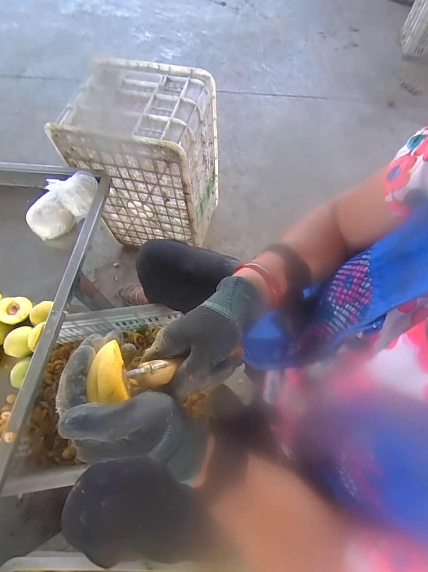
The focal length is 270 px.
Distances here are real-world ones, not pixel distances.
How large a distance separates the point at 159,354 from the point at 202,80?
29.49 inches

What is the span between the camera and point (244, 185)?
137.2cm

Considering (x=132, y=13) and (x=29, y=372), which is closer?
(x=29, y=372)

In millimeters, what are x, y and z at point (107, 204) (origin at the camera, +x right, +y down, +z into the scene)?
(-342, -264, 880)

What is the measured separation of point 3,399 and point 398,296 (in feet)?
2.04

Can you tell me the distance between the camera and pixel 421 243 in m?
0.21

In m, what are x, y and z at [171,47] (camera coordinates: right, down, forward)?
(-0.284, -1.592, 1.803)

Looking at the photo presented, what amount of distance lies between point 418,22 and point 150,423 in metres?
2.91

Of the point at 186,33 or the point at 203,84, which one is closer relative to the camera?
the point at 203,84

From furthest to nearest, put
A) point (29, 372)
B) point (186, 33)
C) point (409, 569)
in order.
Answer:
point (186, 33) > point (29, 372) > point (409, 569)

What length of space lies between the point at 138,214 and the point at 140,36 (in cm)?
167.4

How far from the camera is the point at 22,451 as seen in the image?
0.72 m

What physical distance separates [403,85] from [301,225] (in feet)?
7.16

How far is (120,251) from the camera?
3.687ft

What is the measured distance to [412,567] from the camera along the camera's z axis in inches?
6.74

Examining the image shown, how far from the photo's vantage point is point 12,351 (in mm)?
505

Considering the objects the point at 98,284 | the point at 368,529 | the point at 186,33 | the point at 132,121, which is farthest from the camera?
the point at 186,33

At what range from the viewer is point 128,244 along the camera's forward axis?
109.1cm

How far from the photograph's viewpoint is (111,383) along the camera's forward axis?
216mm

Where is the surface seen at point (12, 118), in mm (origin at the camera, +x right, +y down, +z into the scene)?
(-1097, -911, 1483)

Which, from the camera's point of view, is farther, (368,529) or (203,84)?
(203,84)

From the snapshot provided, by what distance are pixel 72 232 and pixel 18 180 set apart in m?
0.21

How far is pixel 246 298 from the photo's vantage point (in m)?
0.30
